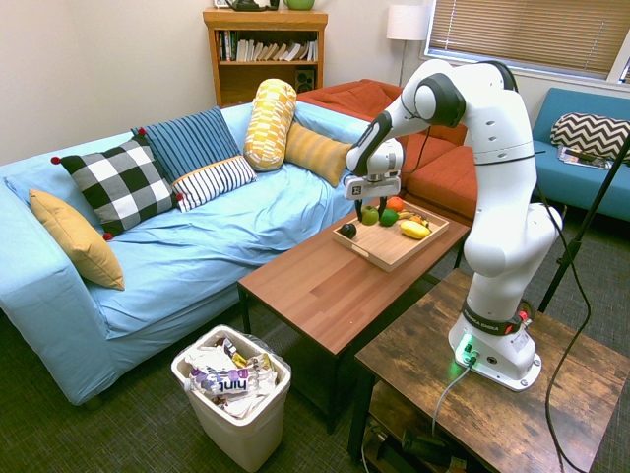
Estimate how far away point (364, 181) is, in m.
1.322
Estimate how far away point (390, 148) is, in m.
1.172
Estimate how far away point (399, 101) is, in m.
0.994
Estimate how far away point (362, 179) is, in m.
1.320
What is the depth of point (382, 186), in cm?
135.0
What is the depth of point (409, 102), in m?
0.956
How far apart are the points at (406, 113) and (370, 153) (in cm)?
15.9
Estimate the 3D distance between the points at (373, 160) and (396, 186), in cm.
24.5
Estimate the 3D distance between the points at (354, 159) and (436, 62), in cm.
35.2
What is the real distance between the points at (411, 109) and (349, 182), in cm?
39.6
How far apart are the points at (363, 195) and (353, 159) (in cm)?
21.6
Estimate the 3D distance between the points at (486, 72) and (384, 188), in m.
0.591
